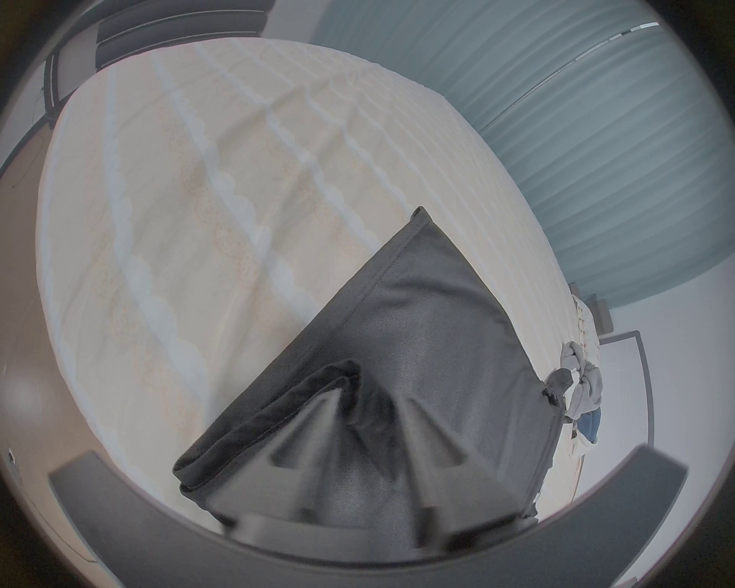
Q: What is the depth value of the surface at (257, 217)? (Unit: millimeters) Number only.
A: 119
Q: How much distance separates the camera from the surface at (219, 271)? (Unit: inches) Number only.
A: 3.9
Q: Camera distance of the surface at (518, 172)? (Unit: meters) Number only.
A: 0.970
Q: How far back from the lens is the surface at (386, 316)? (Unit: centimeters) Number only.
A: 14.4
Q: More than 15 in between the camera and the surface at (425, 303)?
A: no
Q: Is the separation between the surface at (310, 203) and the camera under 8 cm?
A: no
